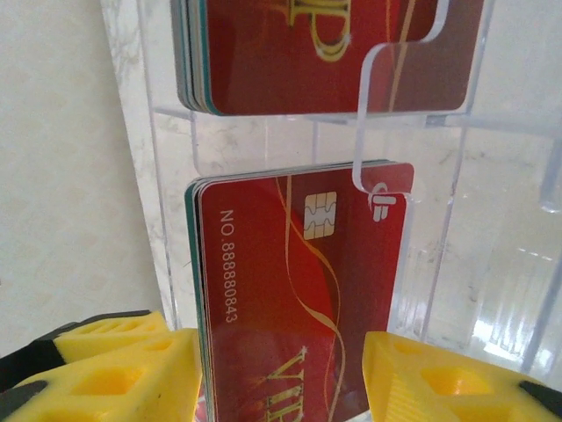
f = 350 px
Question: Say the depth of the credit cards at (299, 290).
A: 4.9 centimeters B: 1.6 centimeters C: 2.8 centimeters D: 8.7 centimeters
Answer: D

Question: what's the in-plane offset to the credit cards at (299, 290) from the tool tip's line
Answer: right: 0.4 centimeters, then up: 1.8 centimeters

